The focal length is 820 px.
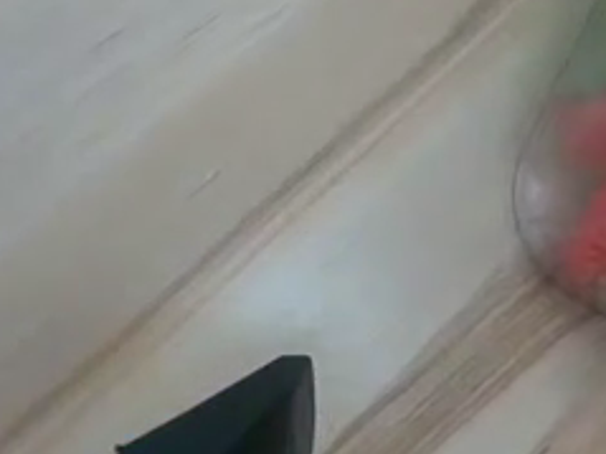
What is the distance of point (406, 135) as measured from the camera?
22.3 cm

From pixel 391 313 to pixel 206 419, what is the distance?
13.4cm

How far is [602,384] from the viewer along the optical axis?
229mm

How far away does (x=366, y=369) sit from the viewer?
0.214 meters

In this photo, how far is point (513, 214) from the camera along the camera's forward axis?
22.8cm

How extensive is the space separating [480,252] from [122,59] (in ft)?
0.342

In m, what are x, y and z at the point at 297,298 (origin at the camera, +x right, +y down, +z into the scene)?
(0.000, 0.018, 0.212)

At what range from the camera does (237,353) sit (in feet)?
0.680

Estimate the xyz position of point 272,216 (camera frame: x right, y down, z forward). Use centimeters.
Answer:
(-0.7, -0.2, 21.3)

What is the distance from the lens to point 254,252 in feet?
0.692

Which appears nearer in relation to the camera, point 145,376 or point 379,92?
point 145,376

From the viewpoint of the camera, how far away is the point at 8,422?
19.5 cm

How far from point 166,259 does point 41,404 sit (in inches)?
1.67

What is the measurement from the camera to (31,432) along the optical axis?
196 mm

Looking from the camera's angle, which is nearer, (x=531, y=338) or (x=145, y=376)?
(x=145, y=376)

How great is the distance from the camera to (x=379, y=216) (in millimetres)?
219

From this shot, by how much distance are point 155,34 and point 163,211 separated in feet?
0.143

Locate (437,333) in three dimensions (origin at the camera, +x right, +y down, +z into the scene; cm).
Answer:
(3.7, 2.9, 21.9)

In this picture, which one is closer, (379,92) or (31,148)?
(31,148)

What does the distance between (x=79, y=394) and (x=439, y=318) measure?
9.1 centimetres

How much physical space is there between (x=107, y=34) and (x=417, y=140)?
0.082m
